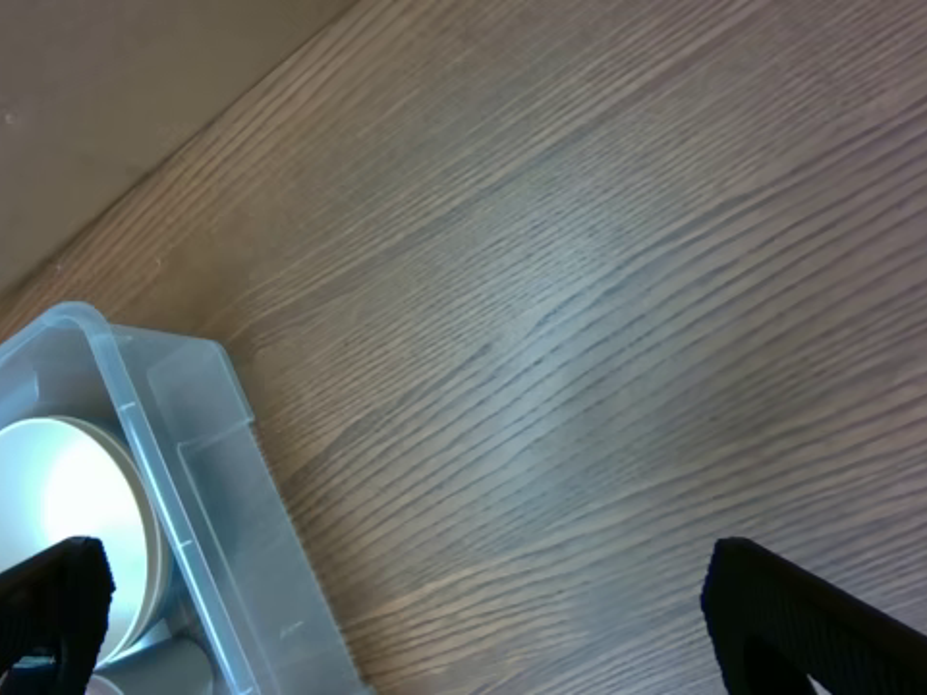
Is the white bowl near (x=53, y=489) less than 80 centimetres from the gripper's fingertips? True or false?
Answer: True
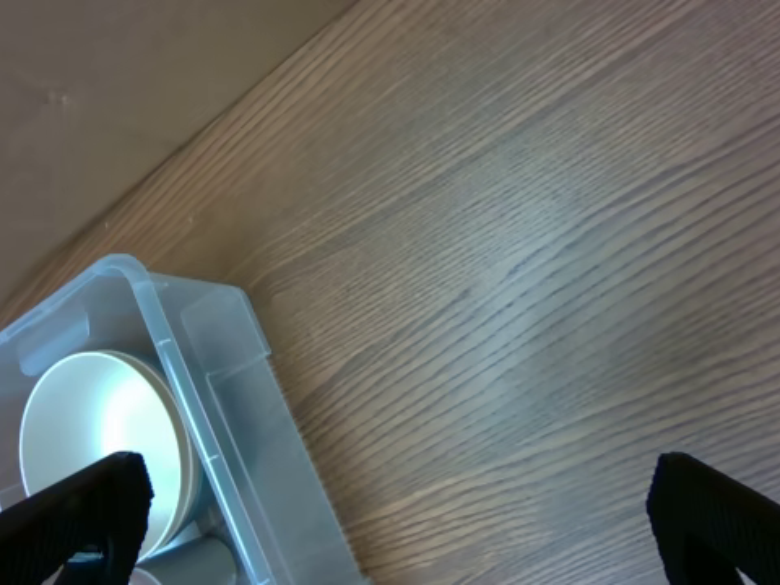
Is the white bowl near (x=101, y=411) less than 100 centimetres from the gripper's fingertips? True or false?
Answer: True
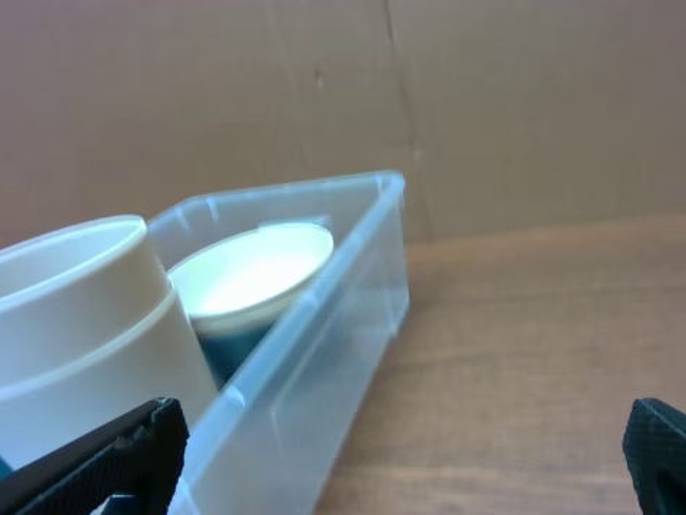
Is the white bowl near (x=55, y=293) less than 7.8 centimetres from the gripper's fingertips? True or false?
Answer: False
